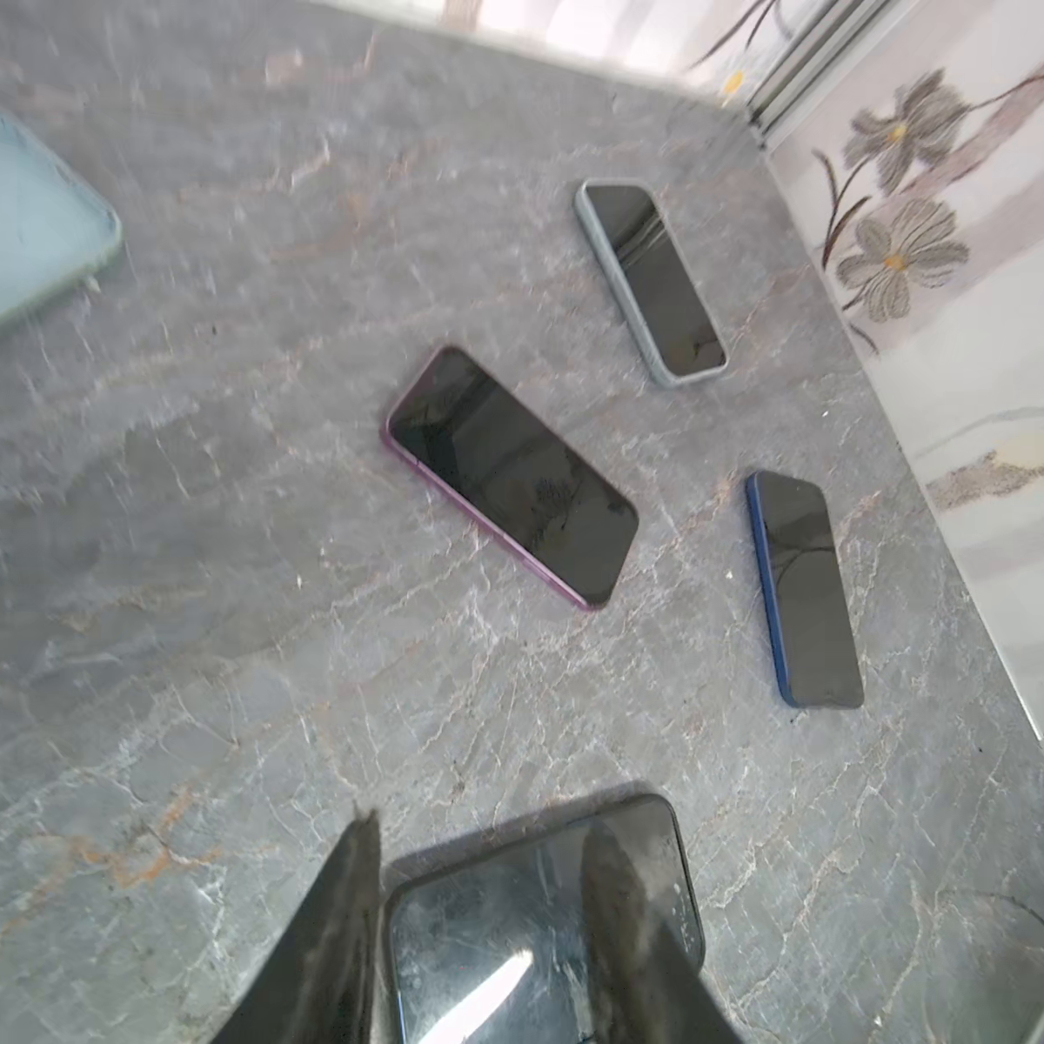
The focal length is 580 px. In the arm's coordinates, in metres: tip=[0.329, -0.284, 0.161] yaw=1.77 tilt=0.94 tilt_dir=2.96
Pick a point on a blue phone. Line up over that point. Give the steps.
Blue phone: at (803, 586)
Spot straight below the gripper: (291, 806)
Gap right in the image: about 0.312 m
Gap up in the image: about 0.114 m
Image right, in the arm's axes = (cos(yaw), sin(yaw)) = (cos(1.77), sin(1.77)) = (-0.198, 0.980)
Image up, in the arm's axes = (-sin(yaw), cos(yaw)) = (-0.980, -0.198)
Move = gap right * image right + gap up * image up = 0.312 * (-0.198, 0.980) + 0.114 * (-0.980, -0.198) = (-0.173, 0.283) m
Target = tip + move = (0.329, -0.284) + (-0.173, 0.283) = (0.156, -0.001) m
Distance to move = sqrt((-0.173)^2 + 0.283^2) = 0.332 m
Lined up to begin with (within 0.02 m)? 0.332 >= 0.02, so no
